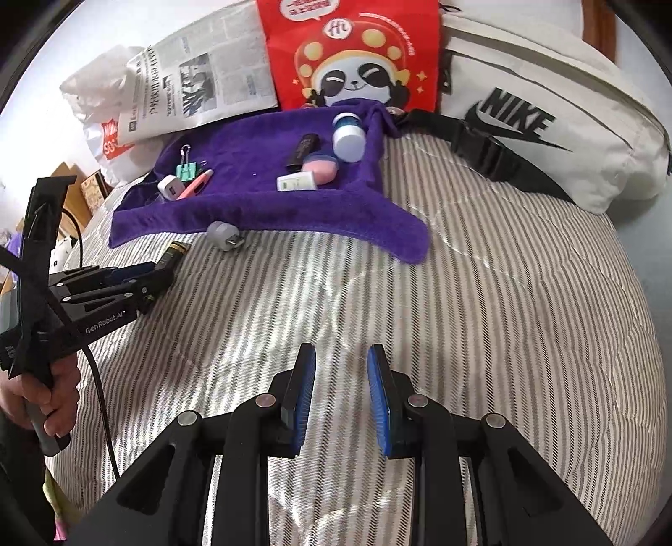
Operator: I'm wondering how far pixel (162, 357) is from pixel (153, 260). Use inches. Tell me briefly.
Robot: About 4.8 in, straight-line.
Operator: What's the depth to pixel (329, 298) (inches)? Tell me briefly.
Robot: About 6.9 in.
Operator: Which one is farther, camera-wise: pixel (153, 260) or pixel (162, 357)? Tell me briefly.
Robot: Looks like pixel (153, 260).
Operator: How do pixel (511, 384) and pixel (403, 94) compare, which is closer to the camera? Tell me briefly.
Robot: Pixel (511, 384) is nearer.
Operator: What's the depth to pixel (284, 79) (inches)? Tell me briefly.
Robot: About 10.7 in from the camera.
